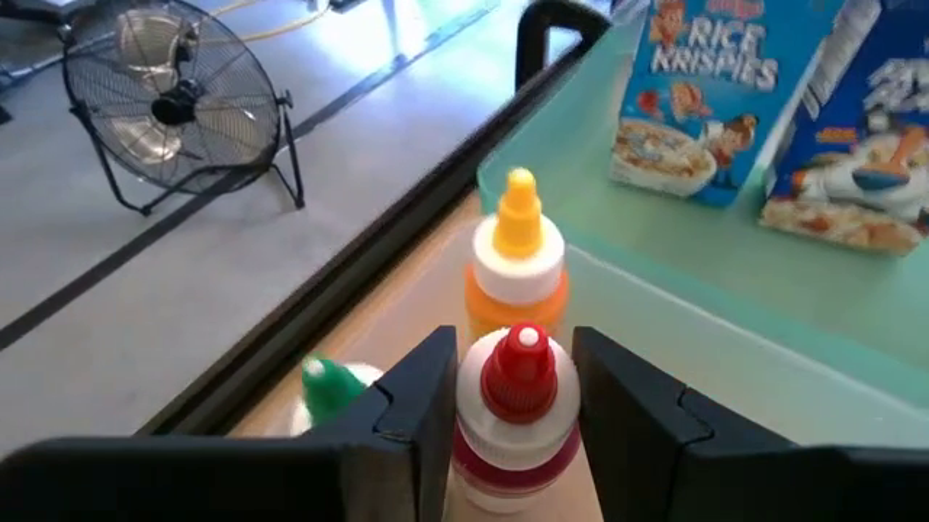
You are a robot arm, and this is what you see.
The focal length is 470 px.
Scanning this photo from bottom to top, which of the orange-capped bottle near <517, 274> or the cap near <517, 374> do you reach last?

the orange-capped bottle

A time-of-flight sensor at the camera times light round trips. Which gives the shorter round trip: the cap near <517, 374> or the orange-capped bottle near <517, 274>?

the cap

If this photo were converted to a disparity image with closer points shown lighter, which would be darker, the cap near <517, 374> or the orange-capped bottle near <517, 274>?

the orange-capped bottle

